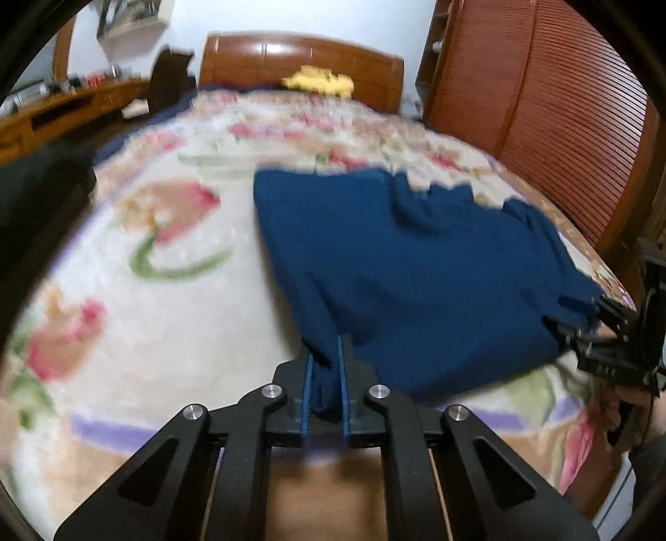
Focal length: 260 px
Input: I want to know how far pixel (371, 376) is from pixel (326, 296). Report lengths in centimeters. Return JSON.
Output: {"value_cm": 7.1}
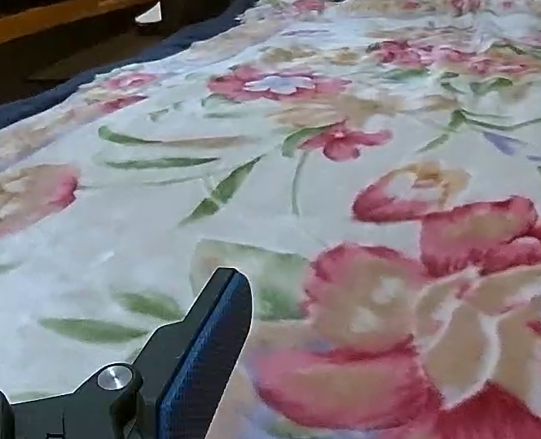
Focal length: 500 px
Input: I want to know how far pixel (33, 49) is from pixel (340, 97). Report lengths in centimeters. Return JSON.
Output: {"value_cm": 119.7}
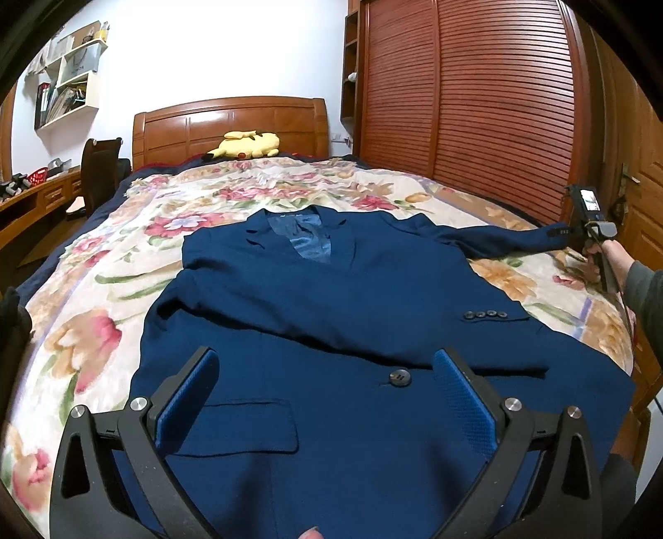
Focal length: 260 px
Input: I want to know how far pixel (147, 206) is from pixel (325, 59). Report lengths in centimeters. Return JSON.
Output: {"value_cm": 177.3}
